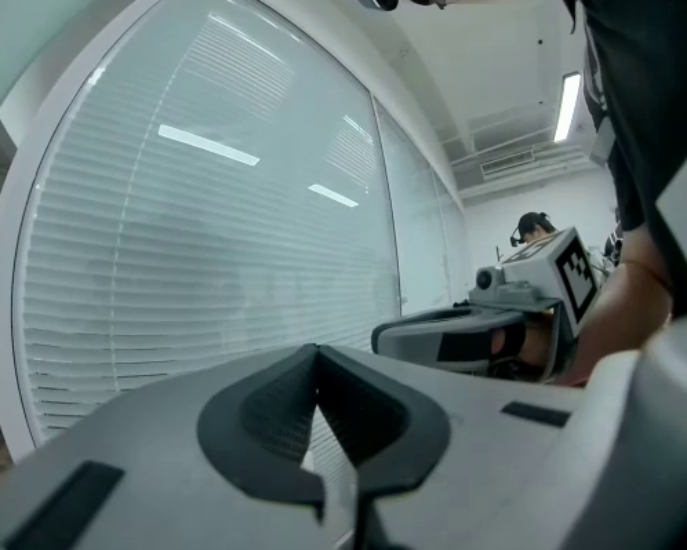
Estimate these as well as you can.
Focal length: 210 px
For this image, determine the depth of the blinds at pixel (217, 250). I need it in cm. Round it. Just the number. 36
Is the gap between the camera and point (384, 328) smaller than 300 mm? Yes
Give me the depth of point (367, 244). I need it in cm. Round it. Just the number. 75
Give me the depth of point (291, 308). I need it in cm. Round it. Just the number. 49
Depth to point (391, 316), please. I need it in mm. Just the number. 842
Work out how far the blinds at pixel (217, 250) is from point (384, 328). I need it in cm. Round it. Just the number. 35
